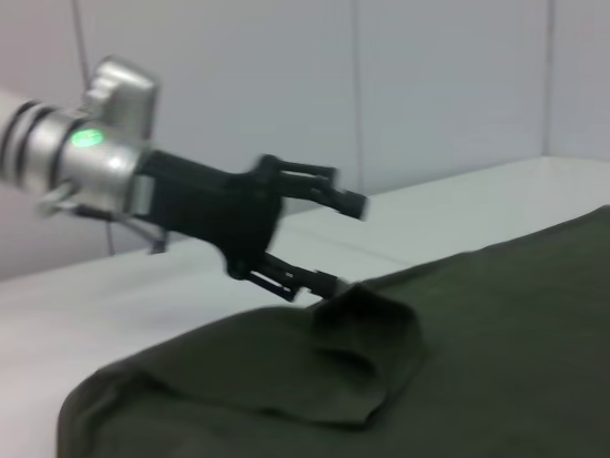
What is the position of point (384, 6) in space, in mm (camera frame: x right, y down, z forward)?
(120, -337, 1015)

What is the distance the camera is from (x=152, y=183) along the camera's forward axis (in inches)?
19.07

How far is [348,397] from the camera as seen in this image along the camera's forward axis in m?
0.428

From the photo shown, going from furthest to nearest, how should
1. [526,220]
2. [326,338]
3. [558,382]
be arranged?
[526,220]
[326,338]
[558,382]

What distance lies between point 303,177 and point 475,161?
753 mm

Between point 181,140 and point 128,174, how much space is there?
43.1 cm

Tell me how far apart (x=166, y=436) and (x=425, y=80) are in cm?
82.0

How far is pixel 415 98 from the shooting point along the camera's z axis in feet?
3.554

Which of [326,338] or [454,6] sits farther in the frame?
[454,6]

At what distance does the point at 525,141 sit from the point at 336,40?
17.40 inches

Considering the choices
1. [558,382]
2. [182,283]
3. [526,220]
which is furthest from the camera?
[526,220]

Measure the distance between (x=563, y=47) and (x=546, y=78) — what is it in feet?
0.202

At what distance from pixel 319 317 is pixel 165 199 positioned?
0.481ft

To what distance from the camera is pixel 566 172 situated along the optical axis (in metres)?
1.102

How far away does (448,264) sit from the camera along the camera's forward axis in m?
0.682

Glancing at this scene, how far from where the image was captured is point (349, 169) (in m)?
1.049

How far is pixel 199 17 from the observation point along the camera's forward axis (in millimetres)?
875

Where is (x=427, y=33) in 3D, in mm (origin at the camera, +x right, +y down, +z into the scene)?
(195, -310, 1066)

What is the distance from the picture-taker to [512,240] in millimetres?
749

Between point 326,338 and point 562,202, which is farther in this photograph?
point 562,202

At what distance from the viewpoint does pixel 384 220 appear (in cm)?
89.5

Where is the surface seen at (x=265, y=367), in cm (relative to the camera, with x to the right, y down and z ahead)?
(-2.7, 9.7, 47.1)
